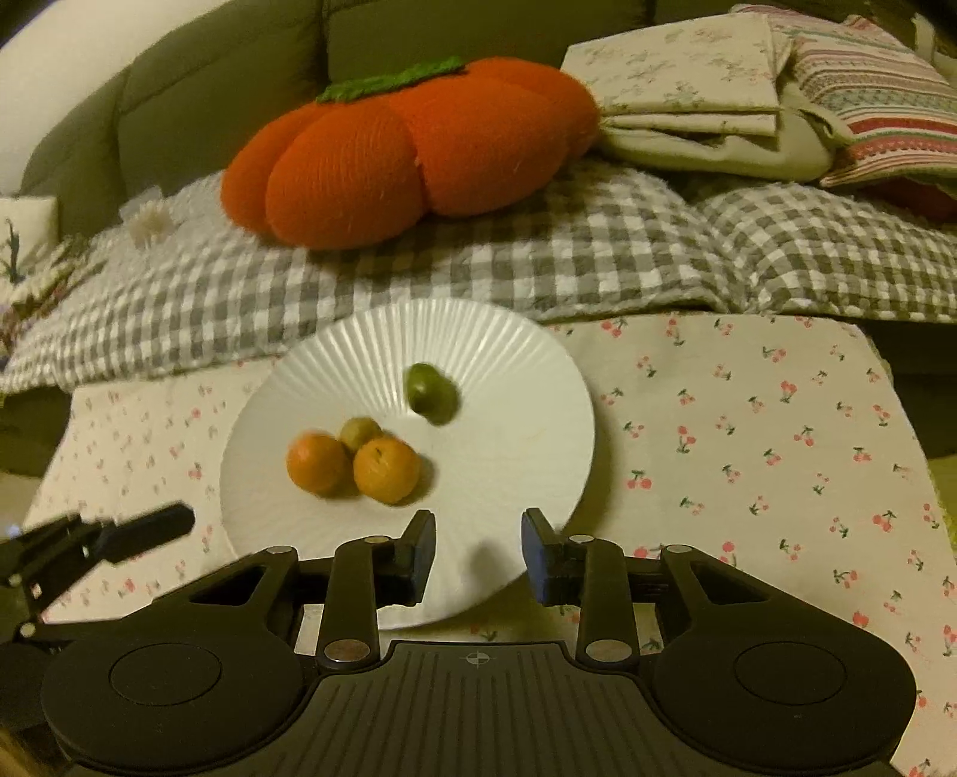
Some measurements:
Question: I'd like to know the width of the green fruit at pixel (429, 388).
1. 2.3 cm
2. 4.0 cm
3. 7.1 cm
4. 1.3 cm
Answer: 2. 4.0 cm

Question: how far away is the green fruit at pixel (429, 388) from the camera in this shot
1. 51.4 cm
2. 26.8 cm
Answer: 2. 26.8 cm

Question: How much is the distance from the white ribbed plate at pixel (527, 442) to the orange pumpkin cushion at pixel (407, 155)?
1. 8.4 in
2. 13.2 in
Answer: 1. 8.4 in

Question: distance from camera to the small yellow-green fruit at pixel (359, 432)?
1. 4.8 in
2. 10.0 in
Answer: 2. 10.0 in

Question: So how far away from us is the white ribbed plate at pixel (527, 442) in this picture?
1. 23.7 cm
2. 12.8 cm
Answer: 1. 23.7 cm

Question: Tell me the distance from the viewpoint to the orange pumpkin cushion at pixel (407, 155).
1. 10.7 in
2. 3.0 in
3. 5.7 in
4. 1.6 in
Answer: 1. 10.7 in

